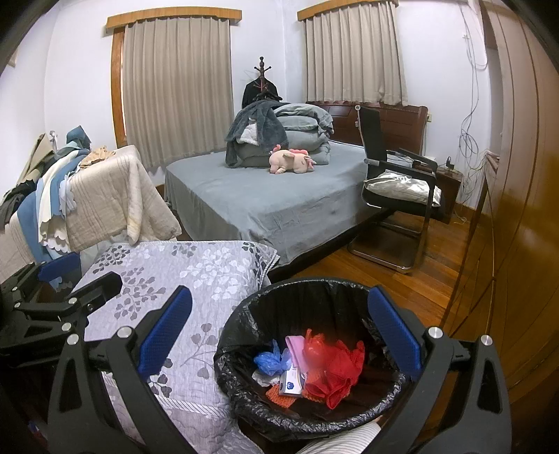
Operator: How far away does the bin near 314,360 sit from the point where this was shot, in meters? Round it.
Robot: Approximately 0.37 meters.
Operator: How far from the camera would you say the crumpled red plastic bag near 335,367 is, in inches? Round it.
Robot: 13 inches.
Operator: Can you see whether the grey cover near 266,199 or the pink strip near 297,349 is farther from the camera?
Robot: It's the grey cover.
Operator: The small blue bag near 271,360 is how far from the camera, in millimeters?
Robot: About 359 millimeters.
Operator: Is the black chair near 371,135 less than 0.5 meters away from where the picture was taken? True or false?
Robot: false
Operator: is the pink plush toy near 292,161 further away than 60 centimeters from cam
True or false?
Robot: true
